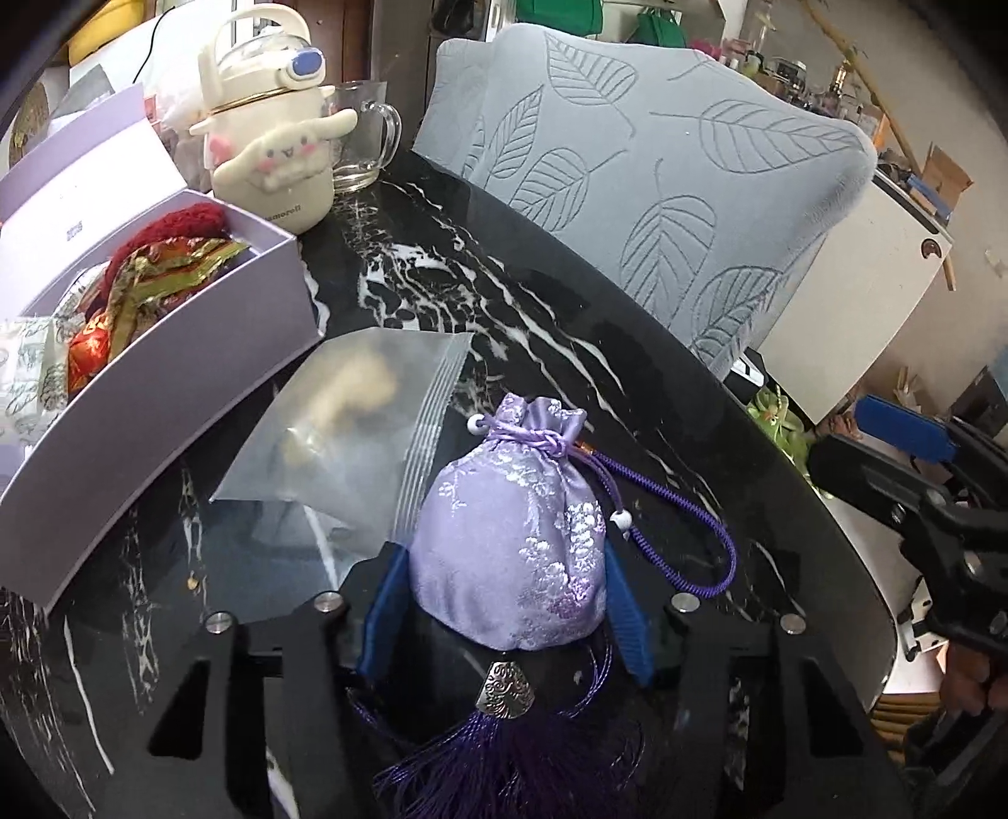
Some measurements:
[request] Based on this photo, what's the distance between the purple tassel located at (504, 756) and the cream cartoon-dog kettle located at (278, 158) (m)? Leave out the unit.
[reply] 0.302
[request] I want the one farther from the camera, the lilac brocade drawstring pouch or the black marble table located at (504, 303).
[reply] black marble table
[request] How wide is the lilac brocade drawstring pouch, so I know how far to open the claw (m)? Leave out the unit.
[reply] 0.054
